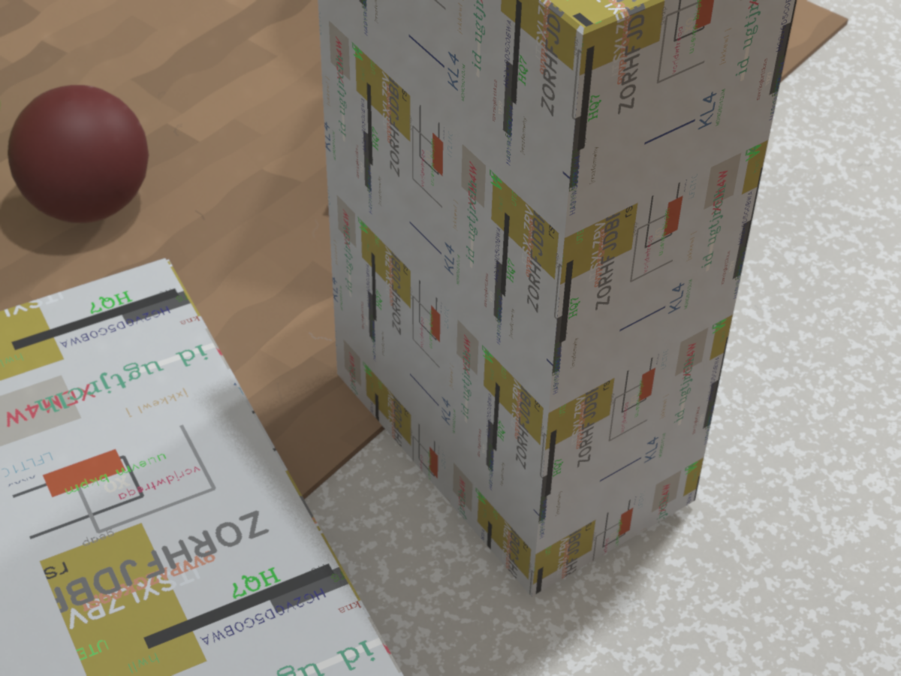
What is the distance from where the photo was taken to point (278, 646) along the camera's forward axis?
0.401 metres

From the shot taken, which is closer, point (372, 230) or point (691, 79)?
point (691, 79)

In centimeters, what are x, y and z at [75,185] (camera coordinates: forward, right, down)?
(50.3, -11.6, -4.7)

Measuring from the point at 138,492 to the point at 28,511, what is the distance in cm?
2.9

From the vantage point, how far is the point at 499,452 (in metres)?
0.411

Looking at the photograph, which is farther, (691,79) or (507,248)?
(507,248)

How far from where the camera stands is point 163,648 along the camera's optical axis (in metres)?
0.400

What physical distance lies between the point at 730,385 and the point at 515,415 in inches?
4.67

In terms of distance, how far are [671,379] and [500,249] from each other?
0.066 m

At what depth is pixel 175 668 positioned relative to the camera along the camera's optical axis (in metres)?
0.396

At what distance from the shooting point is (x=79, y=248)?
523 mm

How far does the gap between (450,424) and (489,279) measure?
66 mm

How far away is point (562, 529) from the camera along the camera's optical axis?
1.373ft

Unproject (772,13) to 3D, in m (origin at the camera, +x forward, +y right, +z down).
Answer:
(0.332, 0.066, -0.066)

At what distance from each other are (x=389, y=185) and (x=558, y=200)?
77 millimetres

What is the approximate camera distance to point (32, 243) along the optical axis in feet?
1.721

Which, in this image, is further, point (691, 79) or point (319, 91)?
point (319, 91)

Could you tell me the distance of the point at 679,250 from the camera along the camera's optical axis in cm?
36.8

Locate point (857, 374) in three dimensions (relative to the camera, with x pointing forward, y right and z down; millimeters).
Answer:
(494, 124, 11)

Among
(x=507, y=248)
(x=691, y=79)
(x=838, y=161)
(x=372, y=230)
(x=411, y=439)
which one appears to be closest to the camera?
(x=691, y=79)

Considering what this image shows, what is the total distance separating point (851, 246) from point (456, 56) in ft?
0.762

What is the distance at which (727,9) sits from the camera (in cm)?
32.2

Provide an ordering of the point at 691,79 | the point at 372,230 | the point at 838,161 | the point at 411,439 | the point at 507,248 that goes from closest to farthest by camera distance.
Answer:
the point at 691,79 → the point at 507,248 → the point at 372,230 → the point at 411,439 → the point at 838,161
